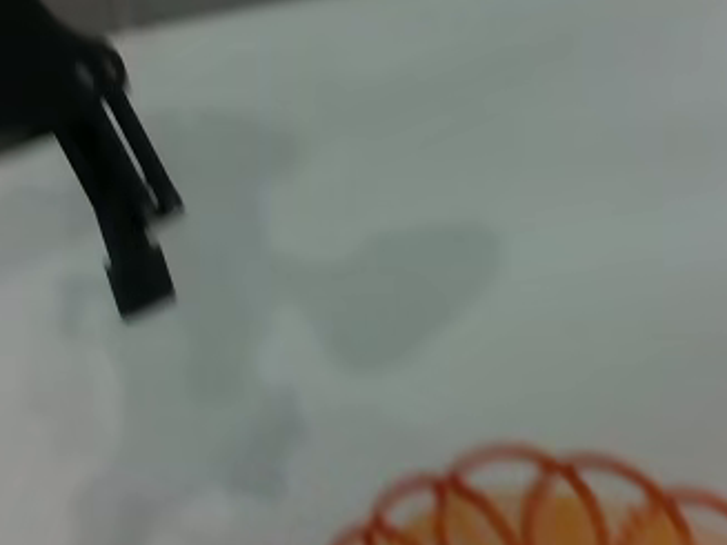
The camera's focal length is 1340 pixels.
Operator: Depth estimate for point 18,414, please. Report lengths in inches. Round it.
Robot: The depth is 20 in.
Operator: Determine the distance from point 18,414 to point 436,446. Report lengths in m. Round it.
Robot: Straight line: 0.15 m.
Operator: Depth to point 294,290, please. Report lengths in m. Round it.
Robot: Somewhere near 0.55 m.
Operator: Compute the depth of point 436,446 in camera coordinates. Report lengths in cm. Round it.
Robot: About 47 cm.
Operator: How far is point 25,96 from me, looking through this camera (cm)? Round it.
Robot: I'd say 34 cm.
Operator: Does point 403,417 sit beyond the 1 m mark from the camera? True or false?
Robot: False.
